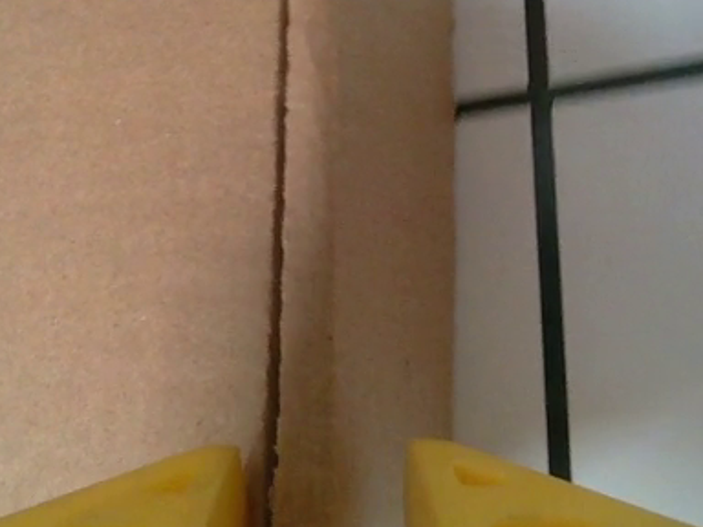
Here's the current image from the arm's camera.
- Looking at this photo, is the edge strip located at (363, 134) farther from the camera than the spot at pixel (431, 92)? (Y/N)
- N
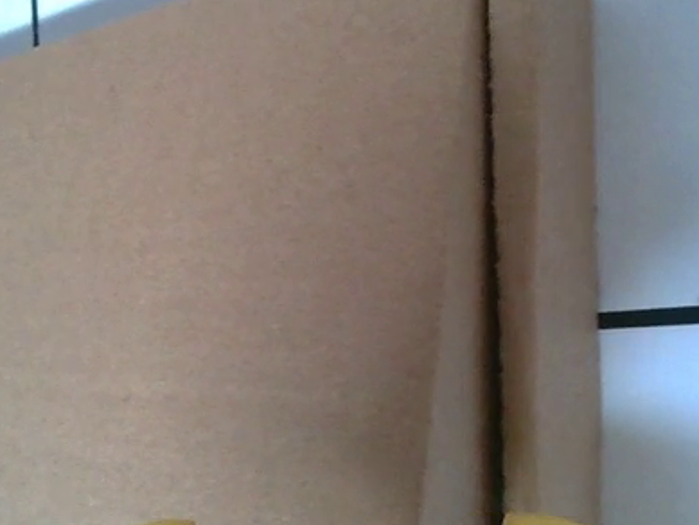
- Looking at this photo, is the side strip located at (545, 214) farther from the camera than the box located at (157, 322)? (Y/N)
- N
